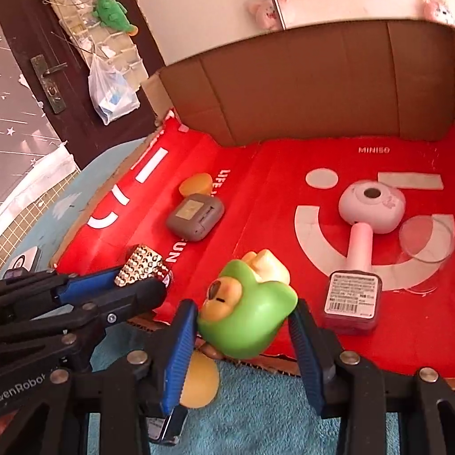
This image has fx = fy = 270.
Measured point to point, the label at (353, 292) and the green cartoon figurine at (247, 304) are 8 centimeters apart.
The camera is separated from the label at (353, 292) by 15 centimeters.
The real-world width of the green cartoon figurine at (247, 304) is close to 4 centimeters.
